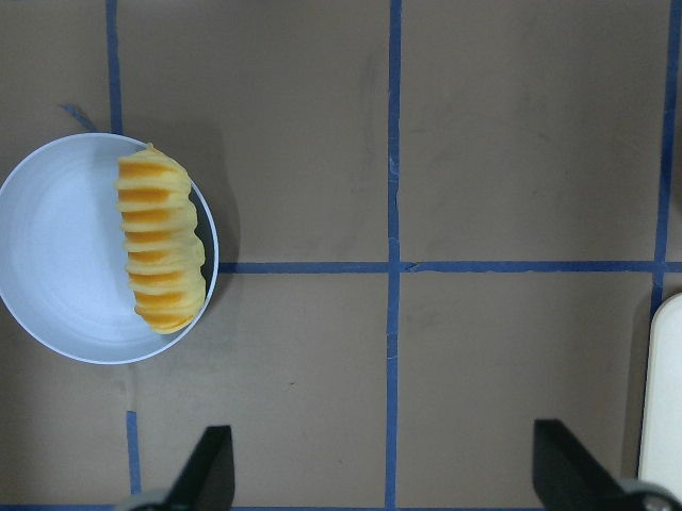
Would a 30 in advance of the TCP along its approach vector fall short of the cream-white round bowl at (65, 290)?
No

Looking at the image, does the cream-white round bowl sit to the right of the end effector?
No

